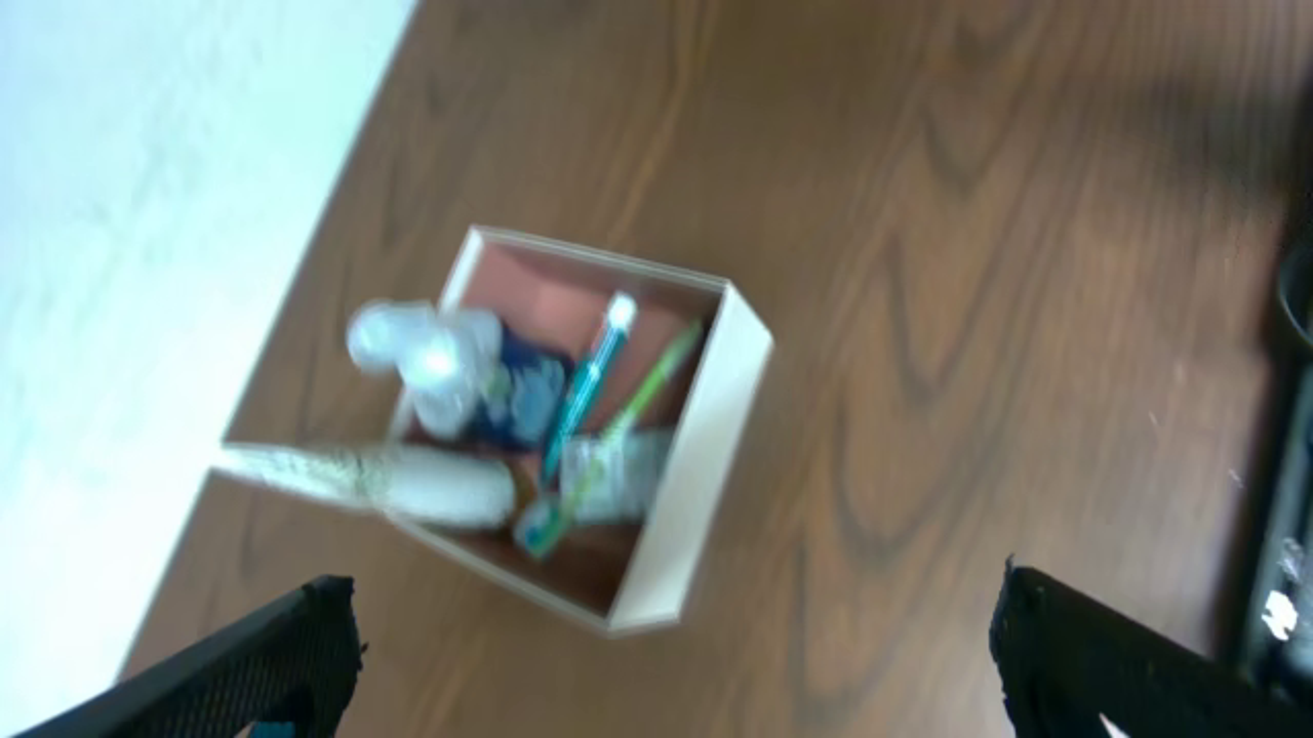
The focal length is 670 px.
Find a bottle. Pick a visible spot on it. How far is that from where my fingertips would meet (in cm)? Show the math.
Where the fingertips would meet: at (652, 605), depth ≈ 9.5 cm
Bottle: at (485, 380), depth ≈ 39.7 cm
Forward = object depth - fingertip depth = 39.7 - 9.5 = 30.2 cm
Right of the fingertips ≈ -10.3 cm
Down from the fingertips ≈ -2.7 cm
Distance = √(forward² + right² + down²) = √(30.2² + (-10.3)² + (-2.7)²) = 32.0 cm
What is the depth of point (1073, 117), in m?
0.401
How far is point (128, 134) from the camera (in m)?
0.492
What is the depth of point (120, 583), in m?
0.571
